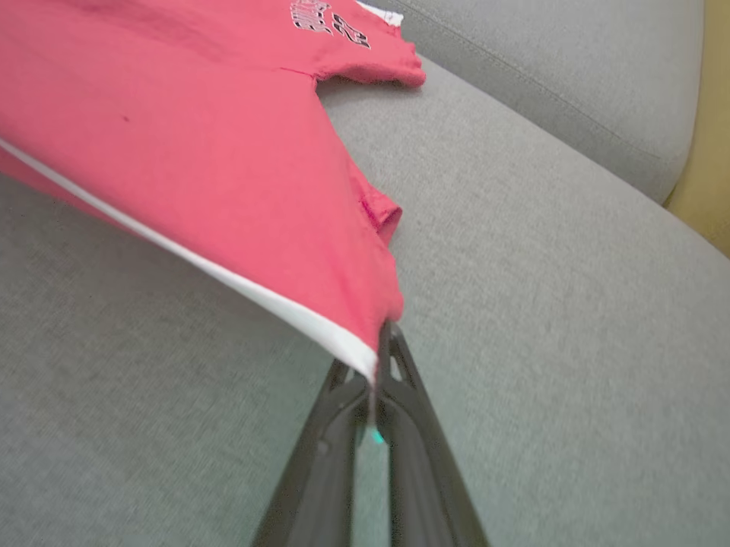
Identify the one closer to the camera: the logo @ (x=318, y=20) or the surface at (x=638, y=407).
surface at (x=638, y=407)
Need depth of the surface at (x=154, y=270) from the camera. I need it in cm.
17.7
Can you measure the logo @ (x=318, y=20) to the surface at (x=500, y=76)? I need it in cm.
24.2
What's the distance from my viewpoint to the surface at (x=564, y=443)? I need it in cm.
19.0
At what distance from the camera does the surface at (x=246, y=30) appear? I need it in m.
0.243
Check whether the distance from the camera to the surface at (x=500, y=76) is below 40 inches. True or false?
True.
